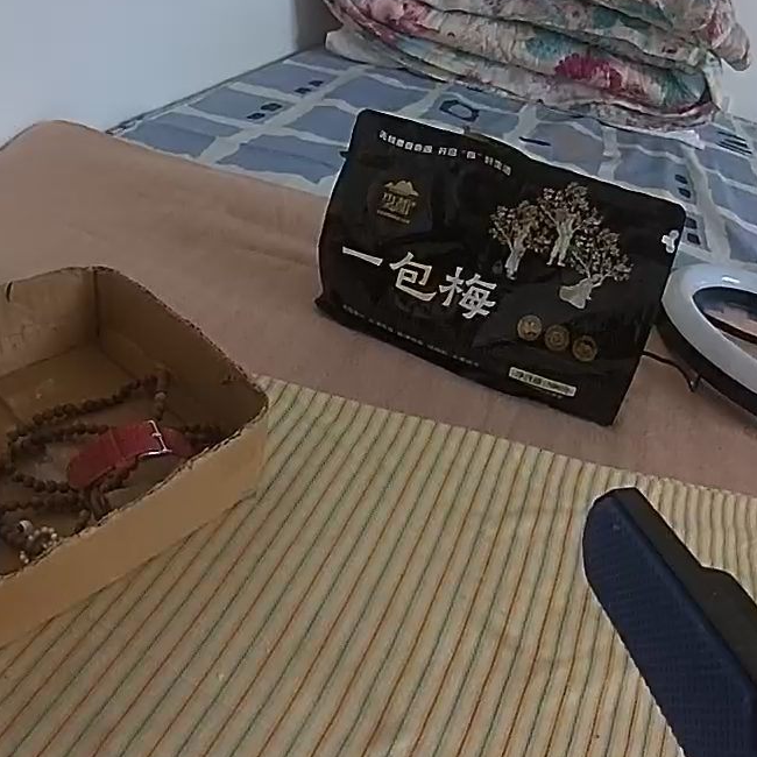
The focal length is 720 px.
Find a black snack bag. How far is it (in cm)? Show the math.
Position in the image: (504, 267)
Opposite edges: (454, 369), (527, 156)
Size in pixels = √((527 - 454)² + (369 - 156)²) = 225 px
True size ≈ 15.0 cm
Depth = focal length × true size / size in pixels = 720 × 15.0 / 225 = 48.0 cm
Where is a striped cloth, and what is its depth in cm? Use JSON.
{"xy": [362, 729], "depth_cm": 25.8}
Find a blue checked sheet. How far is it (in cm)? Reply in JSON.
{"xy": [750, 193], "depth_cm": 92.3}
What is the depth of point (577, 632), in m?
0.30
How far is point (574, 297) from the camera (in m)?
0.43
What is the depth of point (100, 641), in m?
0.28
